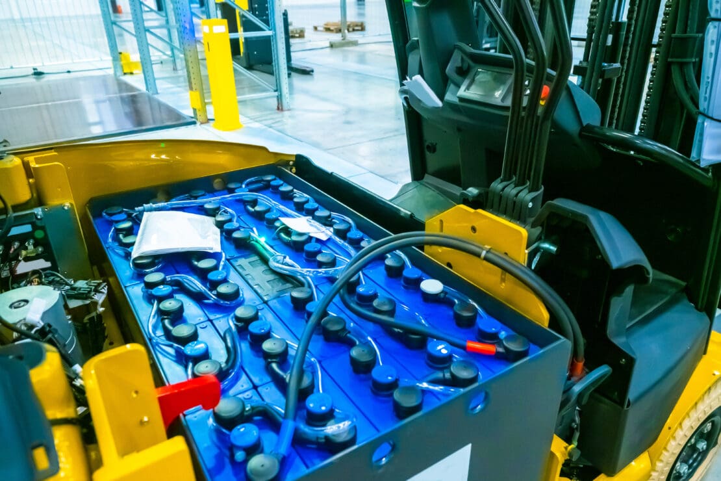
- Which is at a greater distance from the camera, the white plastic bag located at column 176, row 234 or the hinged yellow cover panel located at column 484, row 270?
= white plastic bag
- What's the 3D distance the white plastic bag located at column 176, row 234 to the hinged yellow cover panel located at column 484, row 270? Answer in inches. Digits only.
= 33.2
